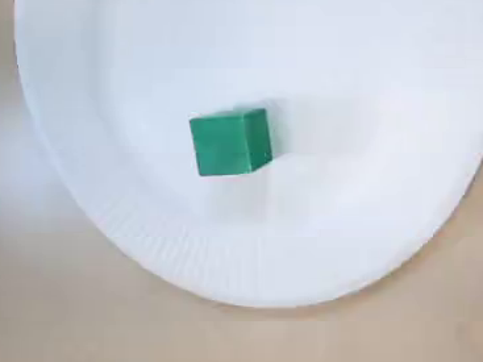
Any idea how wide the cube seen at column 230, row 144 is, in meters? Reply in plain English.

The true width of the cube seen at column 230, row 144 is 0.030 m.

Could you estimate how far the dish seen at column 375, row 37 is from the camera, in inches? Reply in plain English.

The estimated depth of the dish seen at column 375, row 37 from the camera is 6.4 in.

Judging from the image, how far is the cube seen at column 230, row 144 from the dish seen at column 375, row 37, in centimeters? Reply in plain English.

A straight line from the cube seen at column 230, row 144 to the dish seen at column 375, row 37 would be 6.4 cm long.

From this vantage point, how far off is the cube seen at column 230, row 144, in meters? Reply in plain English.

The camera sees the cube seen at column 230, row 144 at a depth of 0.174 m.

